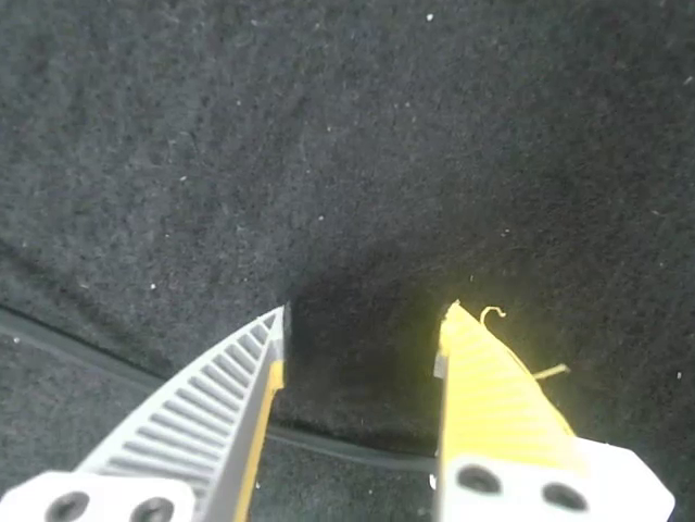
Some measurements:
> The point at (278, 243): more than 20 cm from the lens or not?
nope
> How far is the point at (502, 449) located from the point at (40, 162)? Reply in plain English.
I'd say 11.4 cm.
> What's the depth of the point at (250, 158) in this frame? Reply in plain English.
11.6 cm, roughly.
